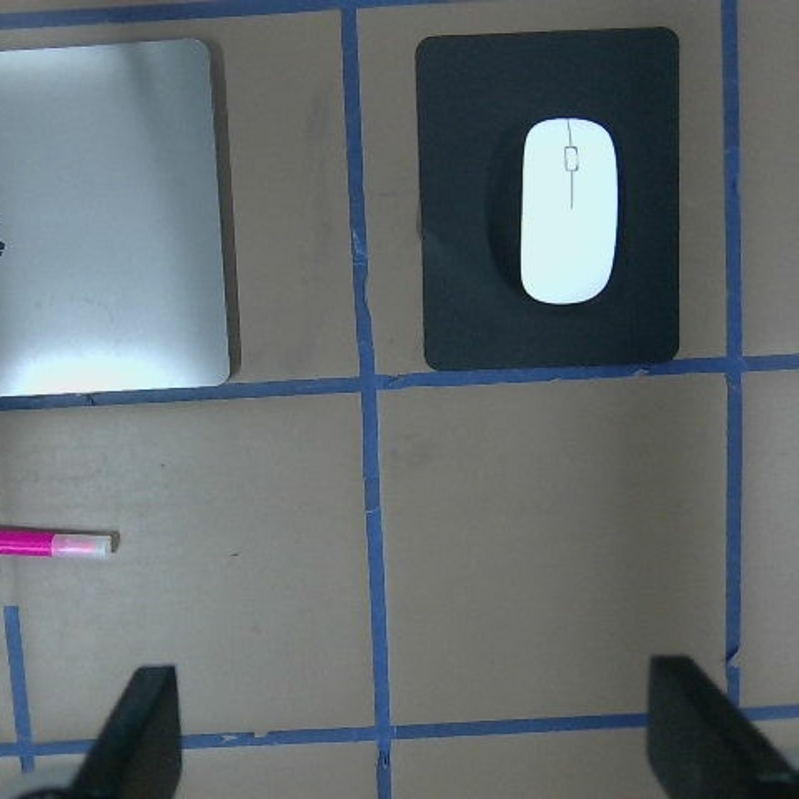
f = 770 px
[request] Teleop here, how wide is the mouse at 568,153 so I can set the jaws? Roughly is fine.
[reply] 2in
